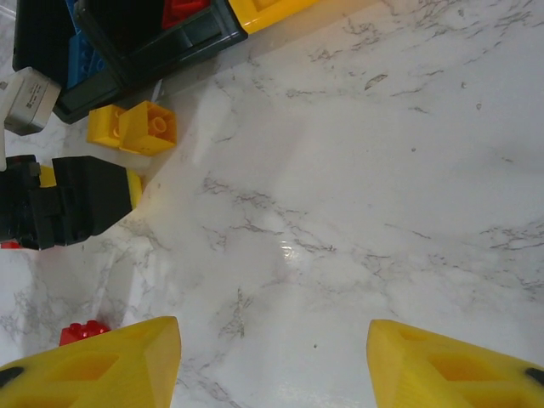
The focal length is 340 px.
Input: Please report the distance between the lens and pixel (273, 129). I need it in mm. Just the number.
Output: 241
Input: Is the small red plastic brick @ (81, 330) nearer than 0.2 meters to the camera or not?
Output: no
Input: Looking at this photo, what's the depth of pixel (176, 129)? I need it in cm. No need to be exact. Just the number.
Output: 30
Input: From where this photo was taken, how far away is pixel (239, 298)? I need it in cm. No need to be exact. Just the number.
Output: 24
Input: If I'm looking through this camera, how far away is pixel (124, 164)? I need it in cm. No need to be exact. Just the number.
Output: 34
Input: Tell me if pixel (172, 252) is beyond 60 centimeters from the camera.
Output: no
